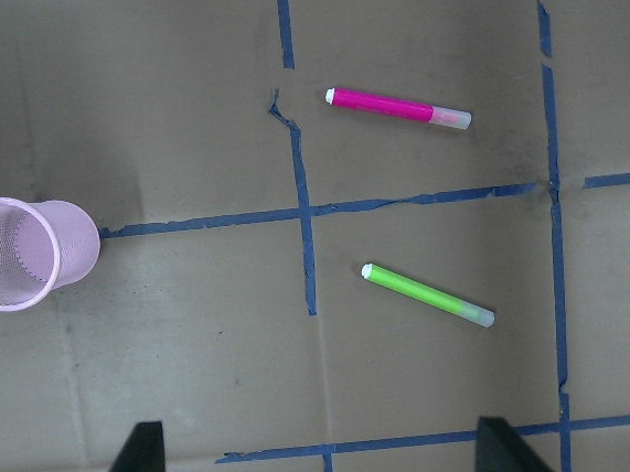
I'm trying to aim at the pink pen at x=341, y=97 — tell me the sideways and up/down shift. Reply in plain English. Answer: The offset is 4.4 cm to the right and 16.5 cm up.
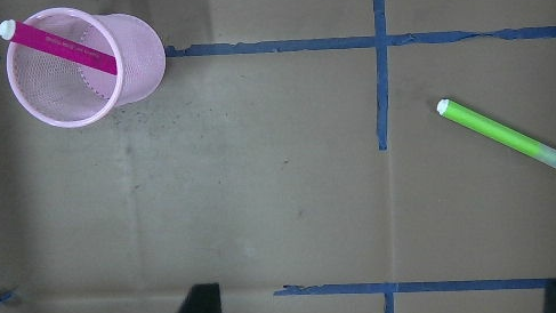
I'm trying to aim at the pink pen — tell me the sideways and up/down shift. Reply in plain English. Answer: The offset is 24.4 cm to the left and 8.7 cm up.
